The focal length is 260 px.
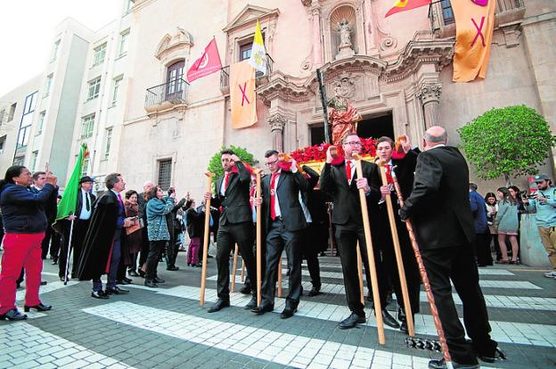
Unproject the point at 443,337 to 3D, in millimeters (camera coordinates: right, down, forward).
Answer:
(1314, 1215, 2049)

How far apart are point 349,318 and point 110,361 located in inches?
94.4

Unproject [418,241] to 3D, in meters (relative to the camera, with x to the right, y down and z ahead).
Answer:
(1.33, 0.55, 2.45)

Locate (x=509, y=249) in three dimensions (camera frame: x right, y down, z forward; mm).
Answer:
(7008, 1958, 7812)

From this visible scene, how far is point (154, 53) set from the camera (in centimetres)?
1875

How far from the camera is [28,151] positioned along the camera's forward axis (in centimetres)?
2477

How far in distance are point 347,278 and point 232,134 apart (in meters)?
12.6

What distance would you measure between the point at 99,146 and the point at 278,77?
15513mm

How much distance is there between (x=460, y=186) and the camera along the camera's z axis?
2.30 m

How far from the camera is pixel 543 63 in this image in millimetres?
8883

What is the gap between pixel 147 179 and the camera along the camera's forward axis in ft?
54.6

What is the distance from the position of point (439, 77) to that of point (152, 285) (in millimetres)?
11939

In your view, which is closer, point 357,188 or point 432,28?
point 357,188

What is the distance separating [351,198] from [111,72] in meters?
24.7

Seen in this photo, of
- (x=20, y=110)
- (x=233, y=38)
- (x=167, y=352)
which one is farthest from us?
(x=20, y=110)

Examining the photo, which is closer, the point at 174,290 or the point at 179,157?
the point at 174,290

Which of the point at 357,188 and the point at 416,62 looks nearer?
the point at 357,188

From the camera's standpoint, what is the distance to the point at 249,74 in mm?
13172

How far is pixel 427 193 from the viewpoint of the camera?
2268 mm

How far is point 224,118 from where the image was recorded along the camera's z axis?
1481 cm

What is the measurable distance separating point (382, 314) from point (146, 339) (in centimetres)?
271

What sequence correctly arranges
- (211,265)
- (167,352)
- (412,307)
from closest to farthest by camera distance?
1. (167,352)
2. (412,307)
3. (211,265)

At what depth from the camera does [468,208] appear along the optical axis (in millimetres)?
2287
